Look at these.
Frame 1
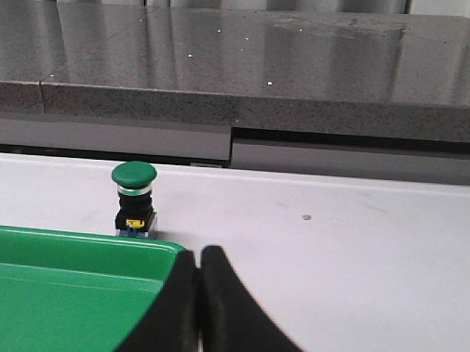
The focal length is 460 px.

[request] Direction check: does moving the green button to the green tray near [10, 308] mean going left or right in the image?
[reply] left
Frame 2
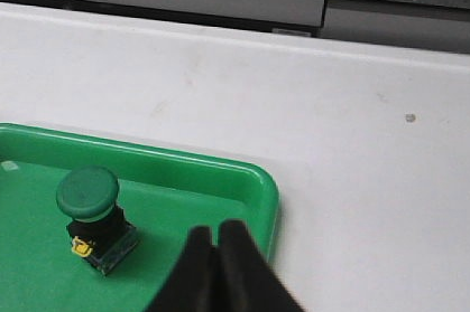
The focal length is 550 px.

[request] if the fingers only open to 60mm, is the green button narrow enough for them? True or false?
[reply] True
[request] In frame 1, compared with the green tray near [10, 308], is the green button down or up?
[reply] up
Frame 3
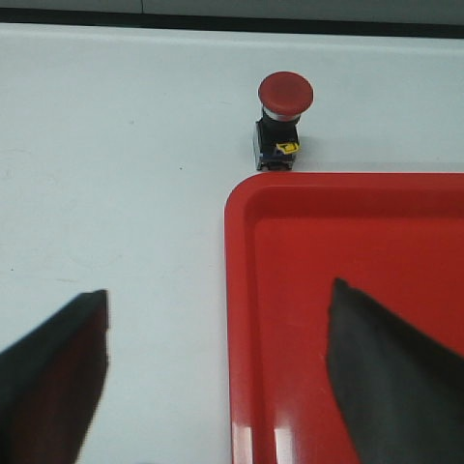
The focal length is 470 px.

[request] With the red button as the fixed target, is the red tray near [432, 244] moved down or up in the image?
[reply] up
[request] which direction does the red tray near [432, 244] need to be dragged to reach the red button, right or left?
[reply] left
